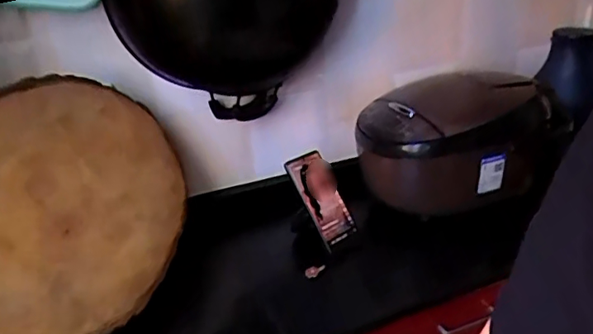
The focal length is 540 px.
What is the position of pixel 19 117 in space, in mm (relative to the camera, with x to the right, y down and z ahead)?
(-320, -57, 627)

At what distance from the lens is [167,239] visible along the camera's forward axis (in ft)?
2.554

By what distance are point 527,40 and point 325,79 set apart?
1.424ft

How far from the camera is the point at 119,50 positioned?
867 millimetres

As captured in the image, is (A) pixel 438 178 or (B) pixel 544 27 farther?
(B) pixel 544 27

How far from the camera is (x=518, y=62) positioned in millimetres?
1089

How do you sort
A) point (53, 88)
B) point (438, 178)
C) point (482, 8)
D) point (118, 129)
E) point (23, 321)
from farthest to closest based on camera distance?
point (482, 8) → point (438, 178) → point (118, 129) → point (53, 88) → point (23, 321)

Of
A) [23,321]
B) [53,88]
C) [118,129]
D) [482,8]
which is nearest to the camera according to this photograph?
[23,321]

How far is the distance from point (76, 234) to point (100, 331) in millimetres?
123

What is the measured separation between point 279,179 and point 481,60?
1.576 ft

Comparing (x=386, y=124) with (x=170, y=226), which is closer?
(x=170, y=226)

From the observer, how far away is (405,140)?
870 mm

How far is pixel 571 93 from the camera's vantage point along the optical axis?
1026 millimetres

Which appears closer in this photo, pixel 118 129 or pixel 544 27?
pixel 118 129

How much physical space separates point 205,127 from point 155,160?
175 millimetres

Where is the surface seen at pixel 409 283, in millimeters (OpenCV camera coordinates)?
(178, 185, 857)

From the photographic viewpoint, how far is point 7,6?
751mm

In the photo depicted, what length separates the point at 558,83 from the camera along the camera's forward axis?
104.0 centimetres

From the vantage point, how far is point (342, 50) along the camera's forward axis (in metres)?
0.951

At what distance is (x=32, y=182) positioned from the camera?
64.2 centimetres

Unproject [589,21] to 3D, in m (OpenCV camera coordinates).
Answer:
(0.620, -0.309, 1.149)

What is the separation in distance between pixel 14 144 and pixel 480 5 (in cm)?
84.0

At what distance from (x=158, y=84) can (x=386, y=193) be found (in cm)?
40.5
